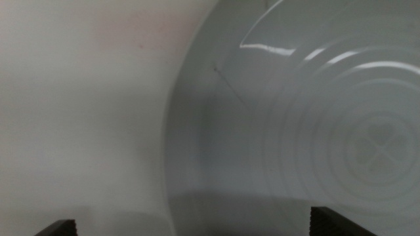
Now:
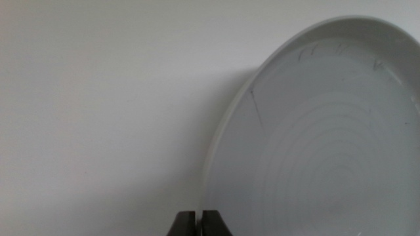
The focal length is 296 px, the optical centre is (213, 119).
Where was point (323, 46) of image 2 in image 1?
out of view
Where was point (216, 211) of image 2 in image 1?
on the gripper
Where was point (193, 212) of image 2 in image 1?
on the gripper
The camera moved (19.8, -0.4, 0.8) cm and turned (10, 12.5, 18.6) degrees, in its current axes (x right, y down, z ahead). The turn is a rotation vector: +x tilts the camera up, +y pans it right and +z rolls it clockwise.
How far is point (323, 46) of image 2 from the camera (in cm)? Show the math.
In image 1: out of view, so can't triangulate
Depth by eye ≈ 14.4 cm
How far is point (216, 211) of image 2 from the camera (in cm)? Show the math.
In image 1: it moves with the camera, so can't triangulate
Depth by eye ≈ 9.4 cm
